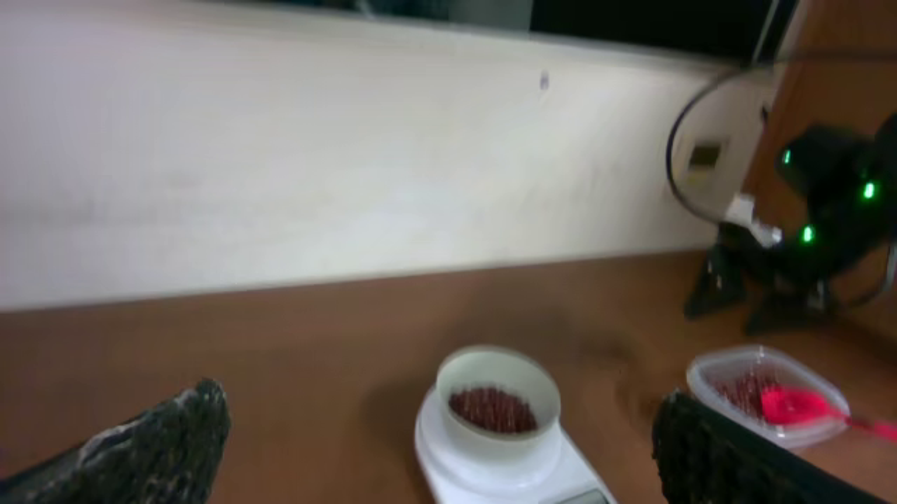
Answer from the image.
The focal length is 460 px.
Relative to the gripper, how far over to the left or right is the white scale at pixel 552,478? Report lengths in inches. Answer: 3.8 to the right
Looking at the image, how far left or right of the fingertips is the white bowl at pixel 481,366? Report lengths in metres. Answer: 0.034 to the right
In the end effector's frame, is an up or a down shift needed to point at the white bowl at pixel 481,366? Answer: down
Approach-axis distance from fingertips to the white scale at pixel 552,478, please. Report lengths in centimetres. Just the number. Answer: 21.4
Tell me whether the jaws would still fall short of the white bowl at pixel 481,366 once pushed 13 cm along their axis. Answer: Yes.
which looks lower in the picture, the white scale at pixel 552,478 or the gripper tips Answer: The white scale at pixel 552,478.
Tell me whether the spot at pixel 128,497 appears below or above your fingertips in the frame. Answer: Below.
